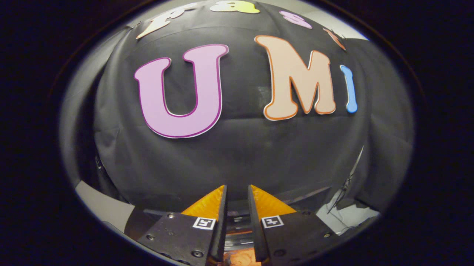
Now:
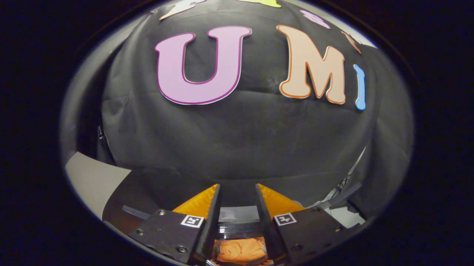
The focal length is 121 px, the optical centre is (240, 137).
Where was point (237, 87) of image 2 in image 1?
[221, 116]
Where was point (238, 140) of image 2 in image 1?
[227, 159]
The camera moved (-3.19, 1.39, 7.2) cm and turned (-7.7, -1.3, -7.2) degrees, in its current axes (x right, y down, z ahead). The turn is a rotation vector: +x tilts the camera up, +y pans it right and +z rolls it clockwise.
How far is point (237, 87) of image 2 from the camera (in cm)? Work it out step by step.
Match in image 1: (221, 116)
Lens distortion: too large to triangulate
Estimated depth ≈ 23.3 cm
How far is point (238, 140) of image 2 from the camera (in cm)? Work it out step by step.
Match in image 1: (227, 159)
Lens distortion: small
Corrected for the turn = (227, 159) rotated by (7.7, 1.3, 7.2) degrees = (228, 141)
Shift in x = 228 - 238 = -10 px
Pixels from centre = 228 - 240 = -12 px
Depth = (focal length · move right - pixels from centre · move ahead) / shift = (121 · (-3.19) - (-12) · 7.2) / (-10) = (-385.99 - (-86.4)) / (-10) = -299.59 / (-10) = 30.0 cm
